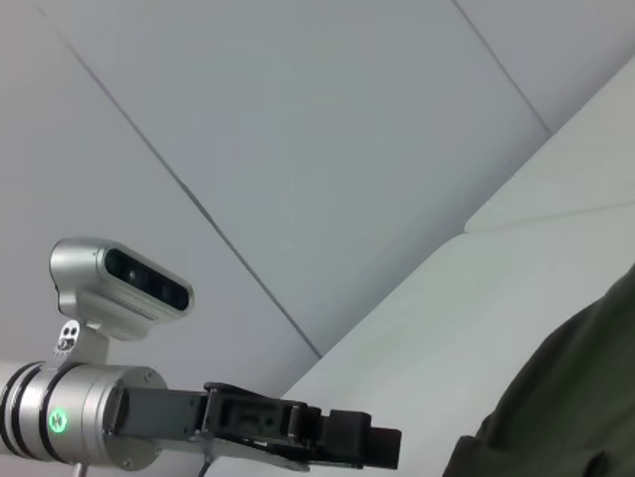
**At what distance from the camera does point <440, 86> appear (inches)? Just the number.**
40.2

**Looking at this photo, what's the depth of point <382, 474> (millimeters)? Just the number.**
601

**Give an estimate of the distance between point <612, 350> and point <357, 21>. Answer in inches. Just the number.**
22.6

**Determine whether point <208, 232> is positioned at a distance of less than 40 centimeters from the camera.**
no

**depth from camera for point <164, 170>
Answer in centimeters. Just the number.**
92.0

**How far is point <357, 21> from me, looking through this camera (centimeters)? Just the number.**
99.0

